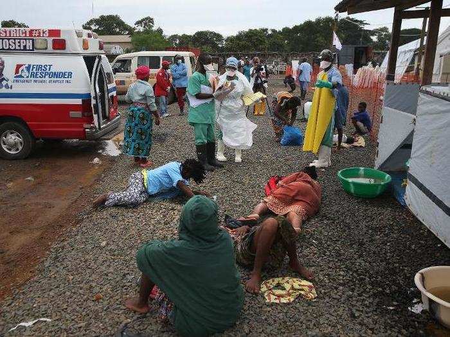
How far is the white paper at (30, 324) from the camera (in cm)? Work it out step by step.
Edge pixels: (9, 329), (51, 319)
True span ≈ 32.0 cm
Span in pixels = √((51 − 9)² + (329 − 319)²) = 43 px
Focal length ≈ 390 px
Depth = focal length × true span ÷ span in pixels = 390 × 32.0 ÷ 43 = 290.2 cm
